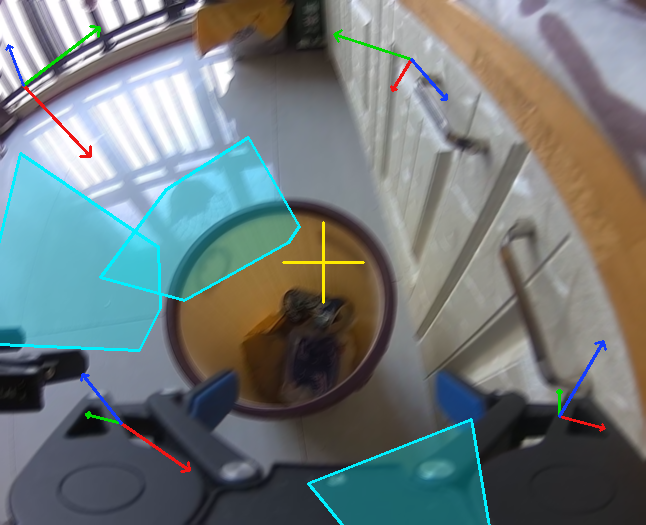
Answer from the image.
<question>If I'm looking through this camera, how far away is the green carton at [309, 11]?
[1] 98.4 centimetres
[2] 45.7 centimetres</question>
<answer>[1] 98.4 centimetres</answer>
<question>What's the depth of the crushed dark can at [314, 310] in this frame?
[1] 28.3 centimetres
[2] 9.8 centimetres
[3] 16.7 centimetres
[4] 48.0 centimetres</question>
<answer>[4] 48.0 centimetres</answer>
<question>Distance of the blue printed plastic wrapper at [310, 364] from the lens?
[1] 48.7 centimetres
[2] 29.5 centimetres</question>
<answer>[1] 48.7 centimetres</answer>
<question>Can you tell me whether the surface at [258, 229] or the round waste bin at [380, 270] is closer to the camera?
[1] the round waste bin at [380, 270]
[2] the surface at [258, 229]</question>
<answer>[1] the round waste bin at [380, 270]</answer>
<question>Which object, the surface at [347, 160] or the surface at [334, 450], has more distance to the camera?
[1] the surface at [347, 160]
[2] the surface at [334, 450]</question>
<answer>[1] the surface at [347, 160]</answer>
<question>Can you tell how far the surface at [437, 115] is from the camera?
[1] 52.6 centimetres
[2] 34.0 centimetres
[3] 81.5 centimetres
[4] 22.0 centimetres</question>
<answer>[4] 22.0 centimetres</answer>
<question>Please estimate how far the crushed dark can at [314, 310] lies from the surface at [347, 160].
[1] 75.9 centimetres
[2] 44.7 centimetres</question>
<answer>[2] 44.7 centimetres</answer>
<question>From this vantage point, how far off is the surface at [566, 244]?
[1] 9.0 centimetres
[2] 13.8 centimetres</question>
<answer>[2] 13.8 centimetres</answer>
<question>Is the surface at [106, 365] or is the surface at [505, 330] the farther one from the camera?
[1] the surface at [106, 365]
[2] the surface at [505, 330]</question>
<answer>[1] the surface at [106, 365]</answer>
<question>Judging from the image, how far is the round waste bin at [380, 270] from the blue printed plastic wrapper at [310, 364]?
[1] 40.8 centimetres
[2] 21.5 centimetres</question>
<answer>[2] 21.5 centimetres</answer>
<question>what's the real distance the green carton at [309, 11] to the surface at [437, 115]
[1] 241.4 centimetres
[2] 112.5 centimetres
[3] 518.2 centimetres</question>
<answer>[2] 112.5 centimetres</answer>
